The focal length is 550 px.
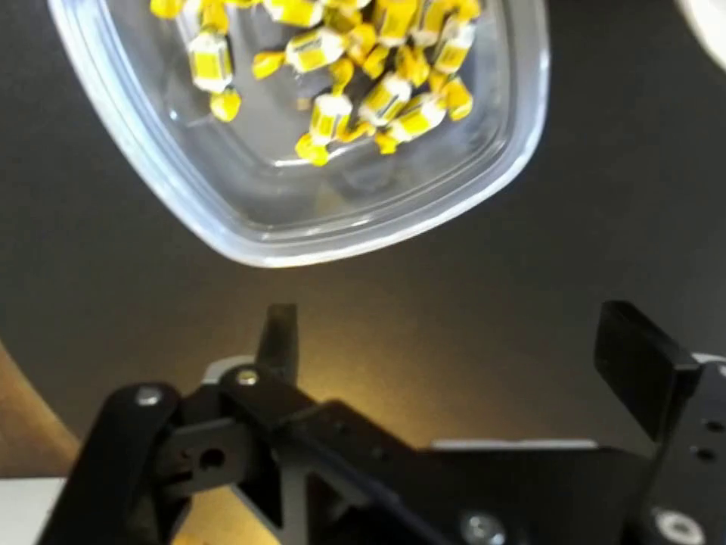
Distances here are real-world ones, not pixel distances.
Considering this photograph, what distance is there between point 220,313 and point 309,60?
0.169m

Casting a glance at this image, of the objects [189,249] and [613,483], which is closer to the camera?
[613,483]

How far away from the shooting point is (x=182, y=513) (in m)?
0.109

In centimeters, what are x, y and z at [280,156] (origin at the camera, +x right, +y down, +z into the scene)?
(-4.3, -6.0, 28.5)

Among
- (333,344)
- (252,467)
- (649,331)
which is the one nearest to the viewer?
(252,467)

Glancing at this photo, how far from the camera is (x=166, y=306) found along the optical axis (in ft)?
1.115

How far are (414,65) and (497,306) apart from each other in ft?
0.539

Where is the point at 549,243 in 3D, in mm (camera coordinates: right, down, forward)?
(108, -17, 326)

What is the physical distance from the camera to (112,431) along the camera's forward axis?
0.315 ft

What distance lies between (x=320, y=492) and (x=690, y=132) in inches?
11.17

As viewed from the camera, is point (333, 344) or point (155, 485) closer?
point (155, 485)

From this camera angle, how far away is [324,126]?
0.866 ft

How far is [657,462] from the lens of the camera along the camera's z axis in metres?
0.082

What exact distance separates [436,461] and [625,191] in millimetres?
272

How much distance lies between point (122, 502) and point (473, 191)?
0.200 m

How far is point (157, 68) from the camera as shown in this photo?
241 mm

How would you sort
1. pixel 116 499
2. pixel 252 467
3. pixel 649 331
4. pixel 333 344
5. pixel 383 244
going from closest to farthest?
pixel 116 499
pixel 252 467
pixel 649 331
pixel 383 244
pixel 333 344

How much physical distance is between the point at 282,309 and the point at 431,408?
0.919 feet

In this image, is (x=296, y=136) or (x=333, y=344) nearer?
(x=296, y=136)

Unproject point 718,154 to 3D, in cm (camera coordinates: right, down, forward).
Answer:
(18.7, -6.2, 29.9)

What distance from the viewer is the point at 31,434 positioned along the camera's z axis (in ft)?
5.196

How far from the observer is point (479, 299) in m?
0.348

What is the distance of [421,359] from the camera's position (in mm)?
375
